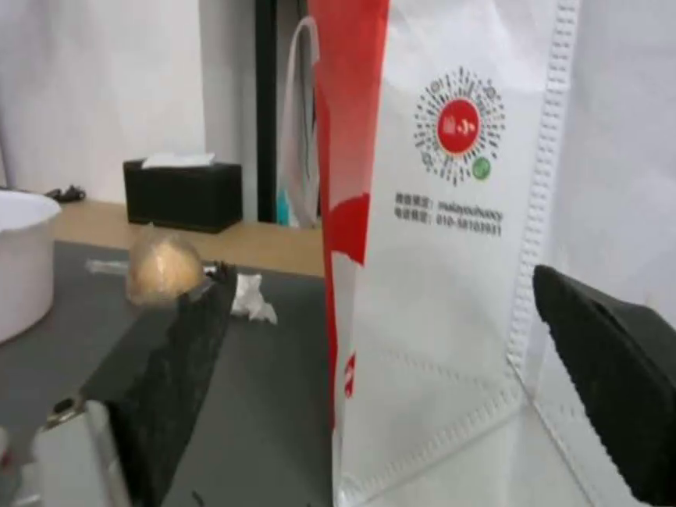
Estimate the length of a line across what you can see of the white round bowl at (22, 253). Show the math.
Physical span ≈ 16.2 cm
Endpoints: (22, 192), (22, 331)
Apparent span = 331 − 192 = 139 px
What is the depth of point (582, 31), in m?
0.177
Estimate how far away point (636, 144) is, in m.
0.173
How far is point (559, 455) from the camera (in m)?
0.195
